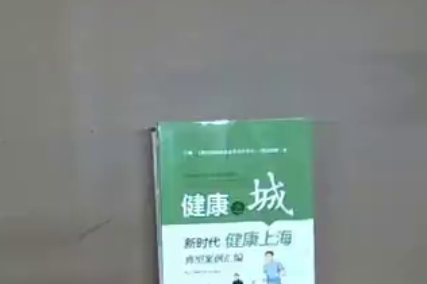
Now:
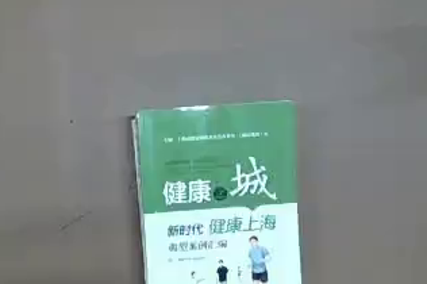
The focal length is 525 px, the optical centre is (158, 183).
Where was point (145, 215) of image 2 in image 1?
[162, 227]
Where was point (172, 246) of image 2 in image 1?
[188, 259]
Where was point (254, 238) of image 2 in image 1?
[270, 253]
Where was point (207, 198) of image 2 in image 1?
[224, 211]
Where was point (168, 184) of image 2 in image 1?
[186, 197]
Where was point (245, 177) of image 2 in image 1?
[263, 192]
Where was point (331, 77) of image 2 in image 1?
[349, 97]
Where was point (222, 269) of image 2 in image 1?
[237, 283]
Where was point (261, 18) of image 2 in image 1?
[282, 36]
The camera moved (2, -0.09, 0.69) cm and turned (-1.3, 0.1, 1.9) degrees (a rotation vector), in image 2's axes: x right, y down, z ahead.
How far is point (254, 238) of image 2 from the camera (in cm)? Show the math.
Match in image 1: (270, 253)
Lens distortion: small
Without the rotation = (270, 253) rotated by (1.3, -0.1, -1.9) degrees = (271, 237)
Shift in x = 271 - 254 = 17 px
Pixels from centre = 271 - 158 = 113 px
Depth = (focal length · move right - pixels from centre · move ahead) / shift = (525 · 2 - 113 · 0.69) / 17 = (1050 - 77.97) / 17 = 972.03 / 17 = 57.2 cm
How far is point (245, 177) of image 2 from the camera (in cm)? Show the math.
Match in image 1: (263, 192)
Lens distortion: small
Without the rotation = (263, 192) rotated by (1.3, -0.1, -1.9) degrees = (262, 177)
Shift in x = 262 - 245 = 17 px
Pixels from centre = 262 - 158 = 104 px
Depth = (focal length · move right - pixels from centre · move ahead) / shift = (525 · 2 - 104 · 0.69) / 17 = (1050 - 71.76) / 17 = 978.24 / 17 = 57.5 cm
